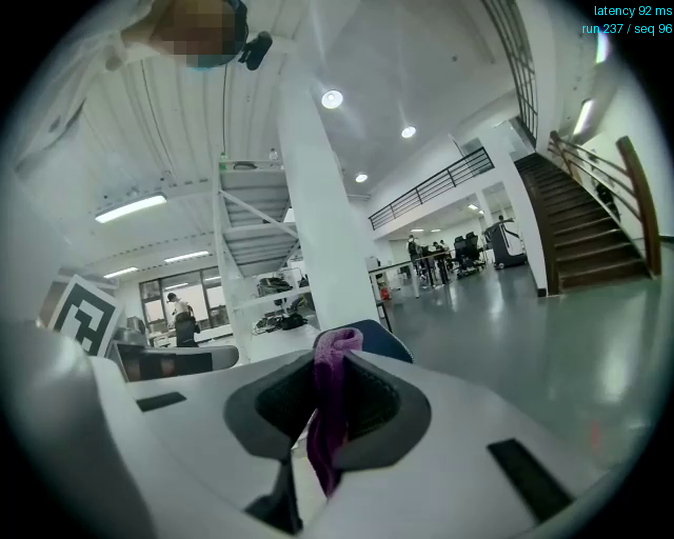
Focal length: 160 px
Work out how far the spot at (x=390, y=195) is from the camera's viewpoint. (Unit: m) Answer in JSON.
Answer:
{"value_m": 6.13}
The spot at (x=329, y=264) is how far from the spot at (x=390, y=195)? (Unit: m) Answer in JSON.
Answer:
{"value_m": 6.76}
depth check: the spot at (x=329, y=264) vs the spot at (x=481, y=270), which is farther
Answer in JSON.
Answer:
{"value": "spot at (x=481, y=270)"}
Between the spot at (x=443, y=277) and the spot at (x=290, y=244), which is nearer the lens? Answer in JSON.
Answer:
{"value": "spot at (x=290, y=244)"}
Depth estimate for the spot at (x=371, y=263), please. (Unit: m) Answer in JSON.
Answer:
{"value_m": 2.45}
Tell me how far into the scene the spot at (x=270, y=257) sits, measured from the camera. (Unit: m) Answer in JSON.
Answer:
{"value_m": 1.63}
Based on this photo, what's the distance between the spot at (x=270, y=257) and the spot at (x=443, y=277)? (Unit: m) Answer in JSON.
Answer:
{"value_m": 3.50}
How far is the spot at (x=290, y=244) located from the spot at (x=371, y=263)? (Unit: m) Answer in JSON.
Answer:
{"value_m": 1.44}
